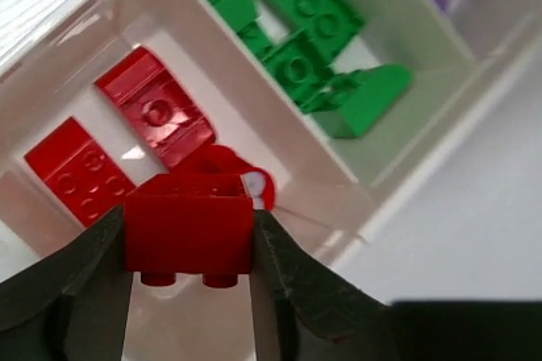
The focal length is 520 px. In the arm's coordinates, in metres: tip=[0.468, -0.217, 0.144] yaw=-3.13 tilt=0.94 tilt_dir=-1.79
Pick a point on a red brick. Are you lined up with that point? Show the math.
Red brick: pixel (190, 225)
Going straight down, the gripper lands at: (191, 219)
Error right in the image ≈ -0.006 m
Error up in the image ≈ 0.000 m
Image right, in the arm's axes = (cos(yaw), sin(yaw)) = (cos(-3.13), sin(-3.13)) = (-1.000, -0.012)
Image up, in the arm's axes = (-sin(yaw), cos(yaw)) = (0.012, -1.000)
Move = error right × image right + error up × image up = -0.006 × (-1.000, -0.012) + 0.000 × (0.012, -1.000) = (0.006, 0.000) m
Goal = tip + move = (0.468, -0.217) + (0.006, 0.000) = (0.474, -0.217) m
Length of the move = √(0.006² + 0.000²) = 0.006 m
Lined up (within 0.02 m)? 0.006 < 0.02, so yes
